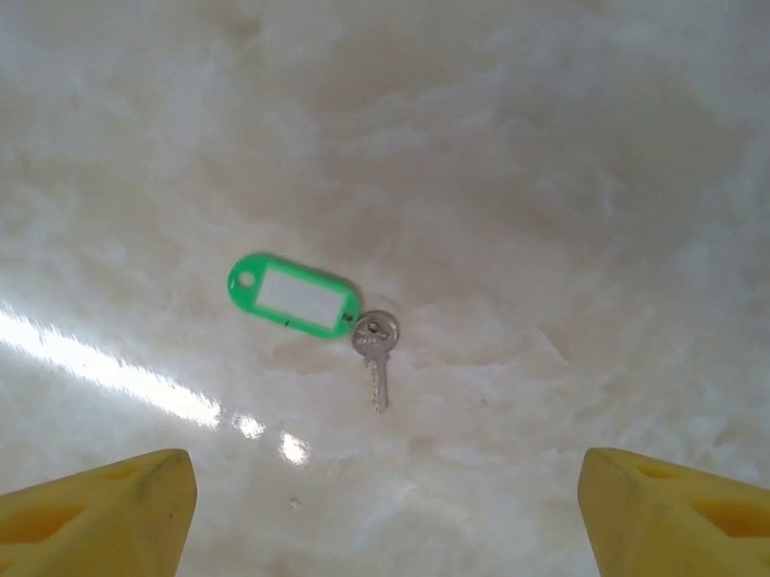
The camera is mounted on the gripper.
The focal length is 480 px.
**How much is the width of the green tag? [cm] Just the number.**
2.3

**Tell me how long the green tag is, end to end. [cm] Just the number.**
4.9

**The green tag is how far from the camera? [cm] Just the number.**
17.4

